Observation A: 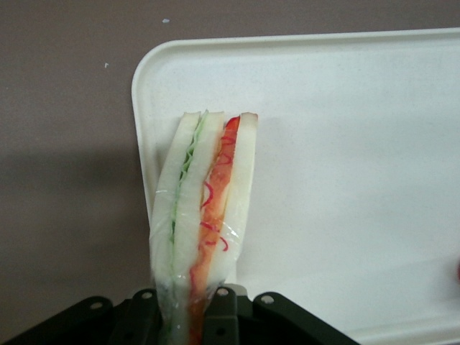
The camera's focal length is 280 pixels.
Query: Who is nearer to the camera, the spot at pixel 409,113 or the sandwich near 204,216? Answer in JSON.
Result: {"result": "sandwich near 204,216"}
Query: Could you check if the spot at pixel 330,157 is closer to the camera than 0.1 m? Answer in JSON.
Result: {"result": false}
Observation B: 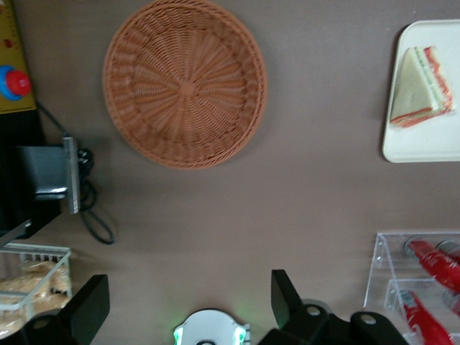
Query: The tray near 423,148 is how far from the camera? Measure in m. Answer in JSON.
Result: {"result_m": 0.583}
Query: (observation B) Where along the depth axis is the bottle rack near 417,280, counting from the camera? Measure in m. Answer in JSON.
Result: {"result_m": 0.678}
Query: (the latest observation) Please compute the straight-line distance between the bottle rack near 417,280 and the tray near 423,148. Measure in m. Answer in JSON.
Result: {"result_m": 0.332}
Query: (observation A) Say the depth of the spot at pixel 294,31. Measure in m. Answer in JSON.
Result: {"result_m": 0.203}
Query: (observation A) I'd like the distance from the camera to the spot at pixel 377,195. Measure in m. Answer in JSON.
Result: {"result_m": 0.230}
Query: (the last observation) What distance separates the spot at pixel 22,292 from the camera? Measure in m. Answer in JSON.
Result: {"result_m": 0.574}
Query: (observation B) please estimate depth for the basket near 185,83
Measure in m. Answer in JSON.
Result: {"result_m": 0.532}
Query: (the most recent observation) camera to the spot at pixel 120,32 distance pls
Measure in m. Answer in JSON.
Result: {"result_m": 0.468}
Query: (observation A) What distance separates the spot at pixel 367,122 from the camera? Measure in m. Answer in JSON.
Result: {"result_m": 0.218}
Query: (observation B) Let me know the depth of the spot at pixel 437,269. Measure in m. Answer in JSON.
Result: {"result_m": 0.550}
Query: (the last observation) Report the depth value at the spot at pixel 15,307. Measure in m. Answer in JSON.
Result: {"result_m": 0.493}
